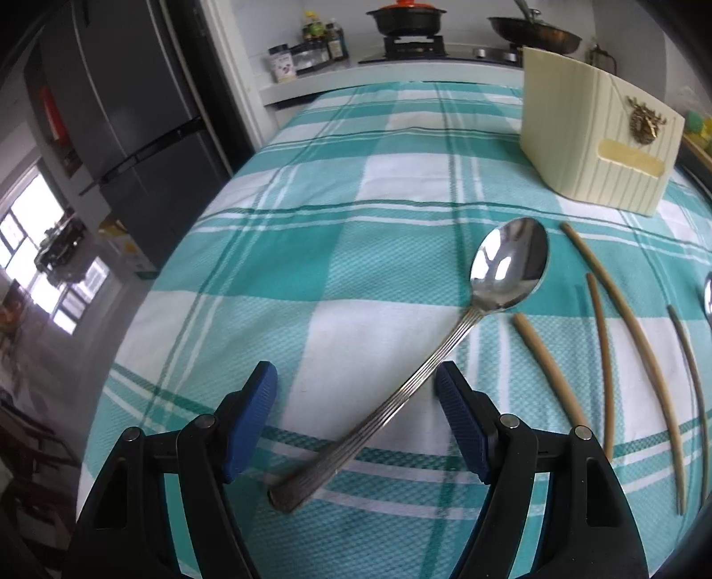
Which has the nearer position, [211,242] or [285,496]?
[285,496]

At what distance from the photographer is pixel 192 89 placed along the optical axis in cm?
46.5

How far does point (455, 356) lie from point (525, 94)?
26.8 centimetres

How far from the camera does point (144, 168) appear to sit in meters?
0.69

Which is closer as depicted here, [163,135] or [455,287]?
[455,287]

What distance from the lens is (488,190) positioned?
7.56 inches

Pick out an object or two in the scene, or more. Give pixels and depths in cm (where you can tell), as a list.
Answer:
- fridge [124, 111]
- cream utensil holder [592, 142]
- steel spoon [450, 338]: 12.7 cm

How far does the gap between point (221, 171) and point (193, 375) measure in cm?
74.1

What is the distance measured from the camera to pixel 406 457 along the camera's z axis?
0.10m

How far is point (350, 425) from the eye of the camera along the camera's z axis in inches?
4.36

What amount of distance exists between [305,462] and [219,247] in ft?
0.59

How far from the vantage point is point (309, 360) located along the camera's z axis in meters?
0.13

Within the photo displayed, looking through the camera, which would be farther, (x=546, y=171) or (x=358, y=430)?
(x=546, y=171)

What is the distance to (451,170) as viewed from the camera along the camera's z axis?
8.47 inches

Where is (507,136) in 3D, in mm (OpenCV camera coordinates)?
(186, -192, 255)

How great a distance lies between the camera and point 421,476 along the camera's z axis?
92 millimetres

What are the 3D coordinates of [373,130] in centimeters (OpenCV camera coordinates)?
(2.5, -20.8, 30.3)

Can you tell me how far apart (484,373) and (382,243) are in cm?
10.1
